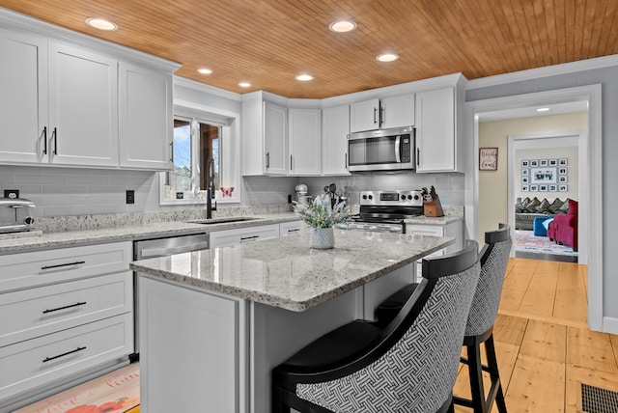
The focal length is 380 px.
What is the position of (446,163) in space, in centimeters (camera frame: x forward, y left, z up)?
(378, -137, 43)

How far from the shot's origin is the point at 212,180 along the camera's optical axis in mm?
4020

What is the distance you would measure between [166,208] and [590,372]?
11.6 feet

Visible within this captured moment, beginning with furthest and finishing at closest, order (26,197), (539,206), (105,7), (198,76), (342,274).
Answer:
(539,206), (198,76), (26,197), (105,7), (342,274)

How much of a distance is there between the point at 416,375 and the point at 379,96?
3.66 metres

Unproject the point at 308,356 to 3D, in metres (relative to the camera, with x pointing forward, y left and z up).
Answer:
(1.28, 0.00, -0.50)

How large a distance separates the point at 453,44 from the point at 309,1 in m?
1.28

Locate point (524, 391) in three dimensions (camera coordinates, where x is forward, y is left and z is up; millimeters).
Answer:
(2252, -1278, -1095)

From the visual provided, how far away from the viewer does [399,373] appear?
96 cm

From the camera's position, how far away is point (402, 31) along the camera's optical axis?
2.65 metres

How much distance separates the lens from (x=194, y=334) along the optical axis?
1.28m

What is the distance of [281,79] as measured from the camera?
12.6 feet

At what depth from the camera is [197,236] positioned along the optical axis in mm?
3049

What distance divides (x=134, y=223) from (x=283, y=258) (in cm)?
217

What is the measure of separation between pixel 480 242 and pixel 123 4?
5.44 meters

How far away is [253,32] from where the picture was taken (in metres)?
2.67

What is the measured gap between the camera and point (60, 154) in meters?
2.60

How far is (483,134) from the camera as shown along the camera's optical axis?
6.44m

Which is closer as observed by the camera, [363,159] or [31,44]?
[31,44]

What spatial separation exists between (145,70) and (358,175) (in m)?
2.56

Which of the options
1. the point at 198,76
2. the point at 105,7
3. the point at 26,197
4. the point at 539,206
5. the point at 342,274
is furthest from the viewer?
the point at 539,206

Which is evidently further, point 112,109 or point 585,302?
point 585,302

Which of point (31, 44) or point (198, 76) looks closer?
point (31, 44)
